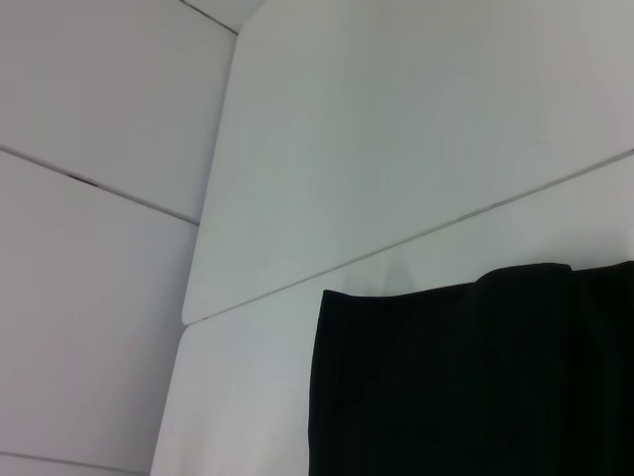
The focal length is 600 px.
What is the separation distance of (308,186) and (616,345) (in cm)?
43.8

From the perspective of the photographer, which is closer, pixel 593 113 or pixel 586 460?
pixel 586 460

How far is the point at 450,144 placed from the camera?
21.10 inches

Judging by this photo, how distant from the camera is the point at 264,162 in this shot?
854mm

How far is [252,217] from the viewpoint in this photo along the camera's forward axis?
0.832 metres

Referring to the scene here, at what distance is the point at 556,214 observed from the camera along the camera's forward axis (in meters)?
0.419

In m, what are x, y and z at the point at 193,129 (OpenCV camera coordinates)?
(-0.221, -0.190, 1.031)

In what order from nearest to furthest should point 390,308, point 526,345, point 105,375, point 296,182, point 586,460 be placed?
point 586,460 → point 526,345 → point 390,308 → point 296,182 → point 105,375

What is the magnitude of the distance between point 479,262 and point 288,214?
32.9cm

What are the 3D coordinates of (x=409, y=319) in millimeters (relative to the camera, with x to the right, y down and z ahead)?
(73, 67, 503)

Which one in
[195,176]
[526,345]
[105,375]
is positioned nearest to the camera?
[526,345]

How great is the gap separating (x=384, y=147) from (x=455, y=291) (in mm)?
205

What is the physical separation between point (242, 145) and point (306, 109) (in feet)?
0.594

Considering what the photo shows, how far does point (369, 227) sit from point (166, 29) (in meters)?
0.644

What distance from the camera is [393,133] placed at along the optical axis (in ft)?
2.020

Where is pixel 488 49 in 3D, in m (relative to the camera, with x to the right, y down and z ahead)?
(0.147, -0.170, 0.538)

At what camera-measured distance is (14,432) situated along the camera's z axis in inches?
30.52

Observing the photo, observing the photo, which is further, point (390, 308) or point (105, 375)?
point (105, 375)

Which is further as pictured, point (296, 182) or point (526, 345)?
point (296, 182)

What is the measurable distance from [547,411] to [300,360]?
0.294 meters

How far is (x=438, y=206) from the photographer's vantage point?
0.522 m

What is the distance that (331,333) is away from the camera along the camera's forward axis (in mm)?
576

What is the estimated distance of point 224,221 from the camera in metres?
0.908
